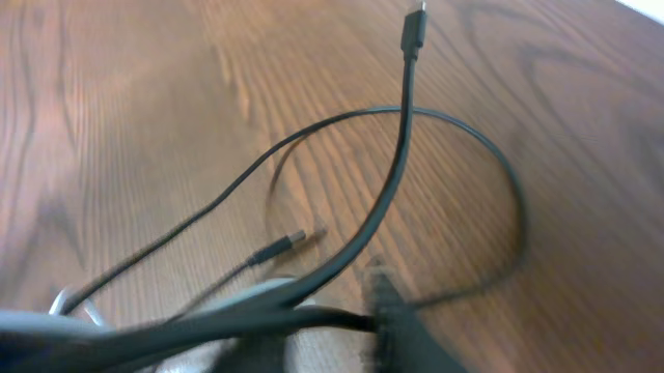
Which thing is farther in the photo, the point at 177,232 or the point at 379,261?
the point at 177,232

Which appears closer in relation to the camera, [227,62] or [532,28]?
[532,28]

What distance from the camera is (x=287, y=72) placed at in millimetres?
353

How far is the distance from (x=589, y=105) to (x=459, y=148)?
0.105 m

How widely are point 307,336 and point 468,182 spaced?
6.23 inches

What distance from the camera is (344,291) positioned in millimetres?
232

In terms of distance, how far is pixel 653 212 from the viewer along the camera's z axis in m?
0.213

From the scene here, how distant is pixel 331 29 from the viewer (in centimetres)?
37.0

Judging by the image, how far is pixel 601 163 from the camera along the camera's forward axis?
0.235 meters

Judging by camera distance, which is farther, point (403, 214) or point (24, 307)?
point (24, 307)

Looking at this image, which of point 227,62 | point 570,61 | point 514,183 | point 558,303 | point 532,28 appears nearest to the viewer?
point 558,303

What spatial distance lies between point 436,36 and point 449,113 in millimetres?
97

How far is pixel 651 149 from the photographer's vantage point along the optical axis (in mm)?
232

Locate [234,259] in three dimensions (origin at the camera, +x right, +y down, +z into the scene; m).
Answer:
(-0.073, 0.058, 0.263)

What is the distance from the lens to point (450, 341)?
0.204m

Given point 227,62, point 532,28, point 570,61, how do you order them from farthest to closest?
point 227,62 → point 532,28 → point 570,61

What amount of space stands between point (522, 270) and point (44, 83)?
0.597m

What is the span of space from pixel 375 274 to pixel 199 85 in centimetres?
28.5

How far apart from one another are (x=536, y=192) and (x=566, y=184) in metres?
0.021

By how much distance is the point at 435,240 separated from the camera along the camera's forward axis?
23.5 centimetres

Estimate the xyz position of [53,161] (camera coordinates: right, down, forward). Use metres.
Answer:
(-0.307, -0.027, 0.371)

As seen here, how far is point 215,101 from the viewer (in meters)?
0.357

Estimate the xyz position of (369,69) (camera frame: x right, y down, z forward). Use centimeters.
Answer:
(4.0, -11.2, 32.7)
